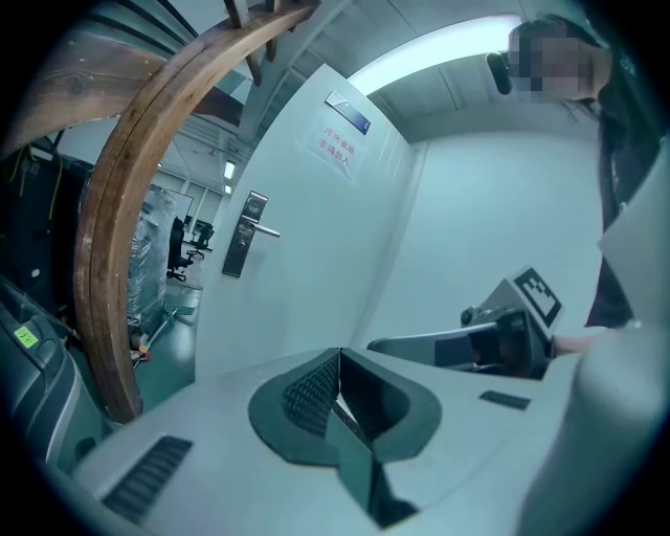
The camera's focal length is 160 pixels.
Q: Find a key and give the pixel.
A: The camera can't see the key from here.
Q: Where in the image do you see the lock plate, and how far from the camera (in mm)?
A: (x=242, y=235), 547 millimeters
Q: What's the z-distance of the spot at pixel (x=406, y=177) from the camera, in mm? Answer in a sentence.
A: The depth is 969 millimeters.
Q: At which pixel can you see a paper notice, and how far away, in mm?
A: (x=338, y=146), 666 millimeters
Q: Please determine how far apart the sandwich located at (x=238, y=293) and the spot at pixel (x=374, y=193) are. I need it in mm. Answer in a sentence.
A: I can't find the sandwich in this picture.
